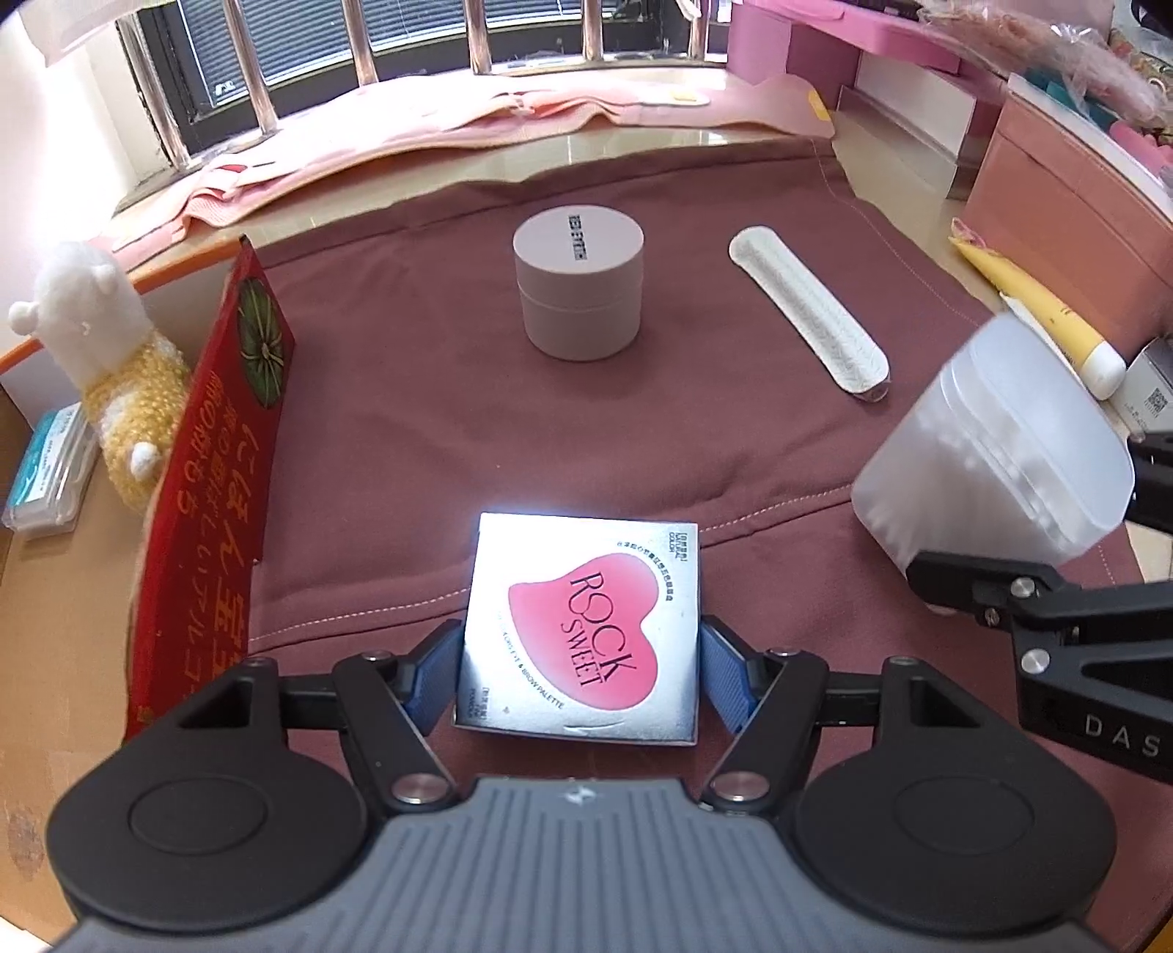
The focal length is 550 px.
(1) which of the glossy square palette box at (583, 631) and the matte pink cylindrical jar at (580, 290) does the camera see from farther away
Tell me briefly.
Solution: the matte pink cylindrical jar
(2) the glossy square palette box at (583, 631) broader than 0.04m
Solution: Yes
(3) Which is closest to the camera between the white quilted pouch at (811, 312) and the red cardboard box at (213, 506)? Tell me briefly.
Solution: The red cardboard box, by the look of it.
